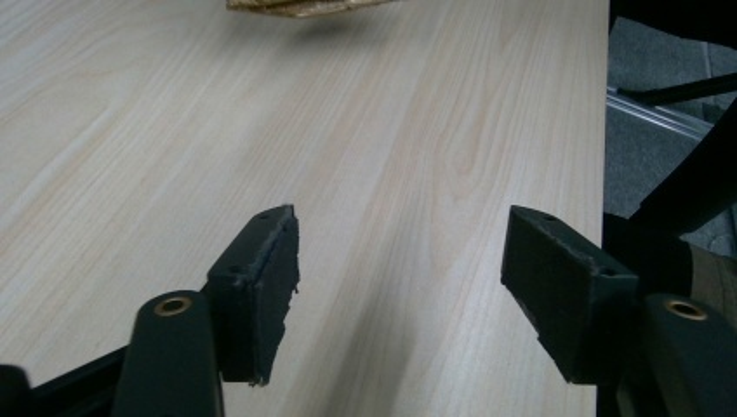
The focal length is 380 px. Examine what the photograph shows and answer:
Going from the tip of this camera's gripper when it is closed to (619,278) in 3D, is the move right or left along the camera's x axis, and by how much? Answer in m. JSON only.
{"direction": "right", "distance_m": 0.035}

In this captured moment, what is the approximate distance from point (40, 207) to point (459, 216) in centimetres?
16.8

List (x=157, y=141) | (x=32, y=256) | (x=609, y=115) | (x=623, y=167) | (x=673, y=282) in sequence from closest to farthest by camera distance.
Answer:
(x=32, y=256) → (x=157, y=141) → (x=673, y=282) → (x=623, y=167) → (x=609, y=115)

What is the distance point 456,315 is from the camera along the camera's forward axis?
5.76 inches

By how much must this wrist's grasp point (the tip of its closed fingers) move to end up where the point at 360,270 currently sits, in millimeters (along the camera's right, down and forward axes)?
(-13, 18, 37)

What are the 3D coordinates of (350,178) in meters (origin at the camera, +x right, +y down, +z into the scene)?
(-0.007, -0.013, 0.169)

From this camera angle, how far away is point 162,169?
6.20 inches

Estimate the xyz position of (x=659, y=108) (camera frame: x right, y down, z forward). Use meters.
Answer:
(0.984, -0.334, 1.253)

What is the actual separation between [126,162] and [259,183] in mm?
56

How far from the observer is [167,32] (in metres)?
0.196

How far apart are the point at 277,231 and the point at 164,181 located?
9.7 centimetres

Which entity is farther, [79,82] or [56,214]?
[79,82]

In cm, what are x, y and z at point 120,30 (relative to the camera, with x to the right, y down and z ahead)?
(-12.6, -9.1, 19.1)

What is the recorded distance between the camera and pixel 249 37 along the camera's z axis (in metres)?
0.203

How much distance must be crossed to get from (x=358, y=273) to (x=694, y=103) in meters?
1.648

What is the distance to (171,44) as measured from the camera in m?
0.192

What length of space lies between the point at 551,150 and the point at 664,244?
16.5cm

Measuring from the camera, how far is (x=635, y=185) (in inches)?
42.54

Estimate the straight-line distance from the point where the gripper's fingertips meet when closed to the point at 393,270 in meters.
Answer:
0.043

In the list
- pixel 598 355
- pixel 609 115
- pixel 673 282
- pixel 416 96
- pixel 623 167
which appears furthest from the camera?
pixel 609 115

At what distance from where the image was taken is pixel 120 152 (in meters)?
0.158

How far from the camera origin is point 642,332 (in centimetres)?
6.4

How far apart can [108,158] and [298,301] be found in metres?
0.101

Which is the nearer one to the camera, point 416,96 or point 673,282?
point 416,96

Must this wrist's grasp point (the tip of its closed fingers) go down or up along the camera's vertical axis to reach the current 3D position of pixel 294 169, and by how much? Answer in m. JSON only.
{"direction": "up", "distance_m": 0.024}

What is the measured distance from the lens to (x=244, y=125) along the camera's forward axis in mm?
174

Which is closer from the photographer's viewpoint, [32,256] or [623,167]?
[32,256]
